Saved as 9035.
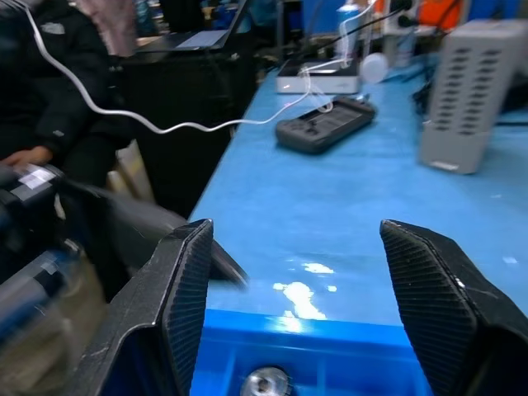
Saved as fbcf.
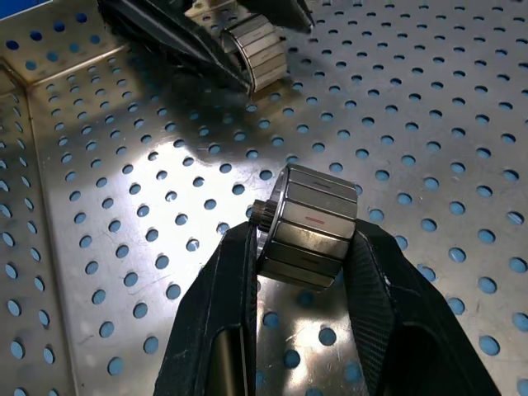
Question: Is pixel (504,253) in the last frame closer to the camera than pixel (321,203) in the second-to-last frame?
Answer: Yes

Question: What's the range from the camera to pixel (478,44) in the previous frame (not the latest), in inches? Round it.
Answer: 14 inches

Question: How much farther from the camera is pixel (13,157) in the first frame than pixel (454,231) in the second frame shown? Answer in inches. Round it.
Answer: 30 inches

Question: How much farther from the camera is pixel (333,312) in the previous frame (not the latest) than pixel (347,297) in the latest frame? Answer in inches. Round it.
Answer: 7 inches

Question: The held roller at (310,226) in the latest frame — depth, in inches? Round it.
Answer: 3 inches

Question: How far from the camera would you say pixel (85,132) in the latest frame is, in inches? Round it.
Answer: 7 inches

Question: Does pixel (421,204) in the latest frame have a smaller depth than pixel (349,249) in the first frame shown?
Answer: Yes

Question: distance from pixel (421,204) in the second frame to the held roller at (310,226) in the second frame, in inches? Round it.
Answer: 3 inches

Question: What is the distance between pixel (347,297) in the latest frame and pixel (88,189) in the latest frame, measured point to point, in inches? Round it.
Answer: 5 inches

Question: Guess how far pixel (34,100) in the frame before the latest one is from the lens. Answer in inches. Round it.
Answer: 36 inches

